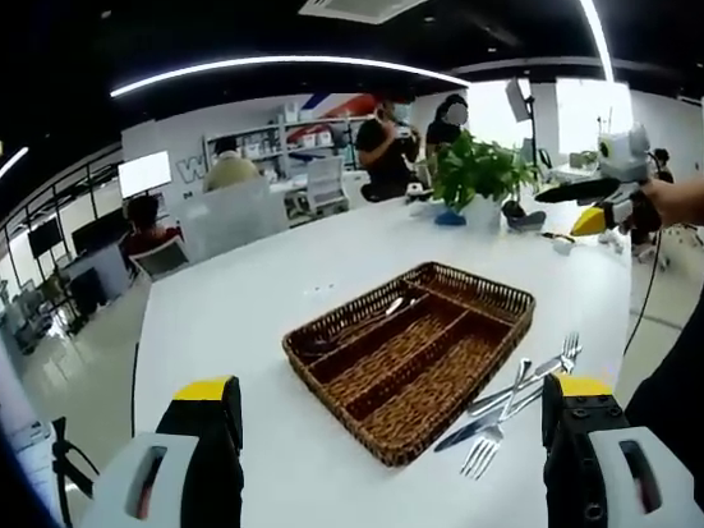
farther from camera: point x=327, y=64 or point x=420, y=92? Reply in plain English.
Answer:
Point x=420, y=92 is the more distant one.
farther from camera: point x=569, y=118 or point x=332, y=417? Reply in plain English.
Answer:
Point x=569, y=118 is the more distant one.
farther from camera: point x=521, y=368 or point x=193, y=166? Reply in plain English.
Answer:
Point x=193, y=166 is the more distant one.
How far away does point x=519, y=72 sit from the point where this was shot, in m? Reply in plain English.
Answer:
3.56 m or so.
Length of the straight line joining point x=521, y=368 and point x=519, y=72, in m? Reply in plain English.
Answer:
I'd say 5.95 m.
